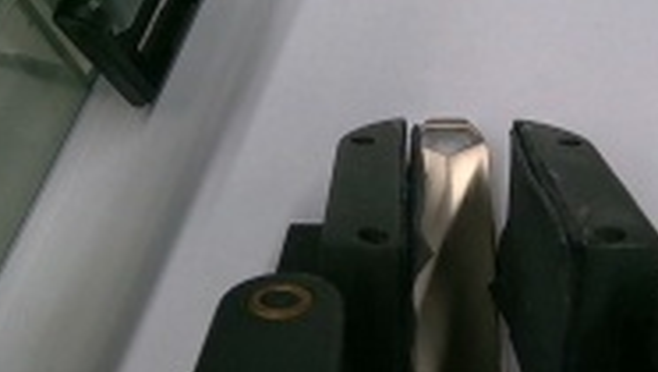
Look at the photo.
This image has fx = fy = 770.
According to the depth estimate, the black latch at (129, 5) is 106 mm from the camera.
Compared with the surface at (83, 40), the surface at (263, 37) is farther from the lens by 22 mm.
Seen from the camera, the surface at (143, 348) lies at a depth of 111 mm.
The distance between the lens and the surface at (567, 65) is 121 mm.
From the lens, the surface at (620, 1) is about 125 mm away.
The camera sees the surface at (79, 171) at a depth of 122 mm.
